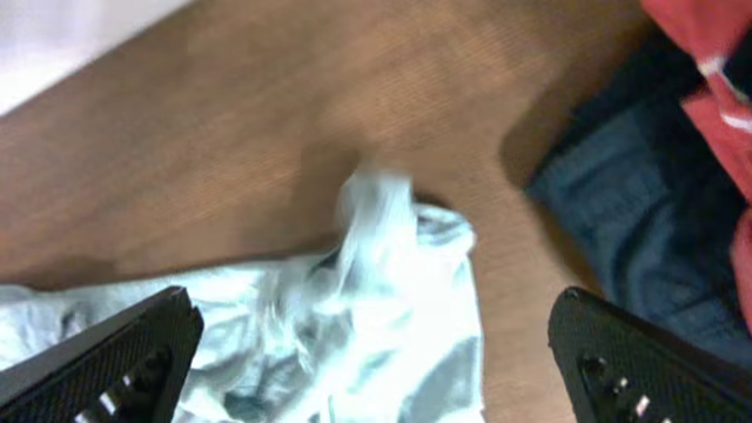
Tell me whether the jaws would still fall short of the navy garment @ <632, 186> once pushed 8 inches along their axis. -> no
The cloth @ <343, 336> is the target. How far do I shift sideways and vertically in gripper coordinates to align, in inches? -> left: 0.7 inches and down: 3.2 inches
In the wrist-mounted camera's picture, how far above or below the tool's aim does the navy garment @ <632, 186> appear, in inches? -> up: 0.2 inches
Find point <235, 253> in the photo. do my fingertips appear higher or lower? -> lower
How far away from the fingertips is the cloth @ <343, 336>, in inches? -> 4.9 inches
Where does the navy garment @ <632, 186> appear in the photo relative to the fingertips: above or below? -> above
